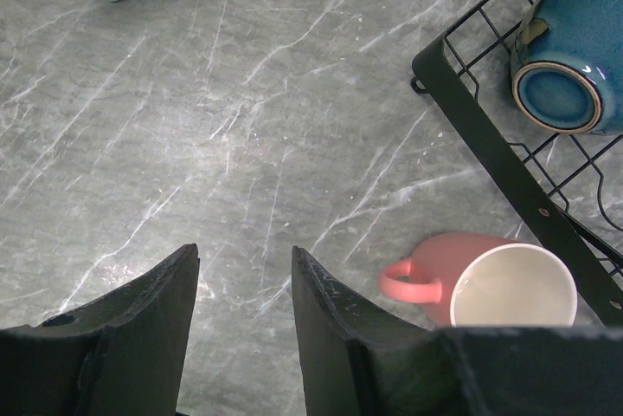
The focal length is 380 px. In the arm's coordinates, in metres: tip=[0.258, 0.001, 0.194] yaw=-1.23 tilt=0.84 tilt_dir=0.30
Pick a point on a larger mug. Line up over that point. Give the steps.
Larger mug: pixel (569, 54)
Going straight down, the gripper lands at: (244, 220)
Error right in the image ≈ 0.201 m
Error up in the image ≈ 0.113 m
Image right, in the arm's axes = (cos(yaw), sin(yaw)) = (cos(-1.23), sin(-1.23)) = (0.334, -0.942)
Image up, in the arm's axes = (-sin(yaw), cos(yaw)) = (0.942, 0.334)
Move = error right * image right + error up * image up = 0.201 * (0.334, -0.942) + 0.113 * (0.942, 0.334) = (0.174, -0.152) m
Target = tip + move = (0.258, 0.001) + (0.174, -0.152) = (0.432, -0.151) m
Length of the move = sqrt(0.174^2 + (-0.152)^2) = 0.231 m
Already lined up (within 0.02 m)? 0.231 >= 0.02, so no
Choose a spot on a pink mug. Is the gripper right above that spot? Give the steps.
Pink mug: pixel (488, 281)
Going straight down, the gripper lands at: (244, 220)
Error right in the image ≈ 0.207 m
Error up in the image ≈ -0.048 m
Image right, in the arm's axes = (cos(yaw), sin(yaw)) = (cos(-1.23), sin(-1.23)) = (0.334, -0.942)
Image up, in the arm's axes = (-sin(yaw), cos(yaw)) = (0.942, 0.334)
Move = error right * image right + error up * image up = 0.207 * (0.334, -0.942) + (-0.048) * (0.942, 0.334) = (0.024, -0.211) m
Target = tip + move = (0.258, 0.001) + (0.024, -0.211) = (0.282, -0.210) m
Length of the move = sqrt(0.024^2 + (-0.211)^2) = 0.212 m
Lined up (within 0.02 m)? 0.212 >= 0.02, so no
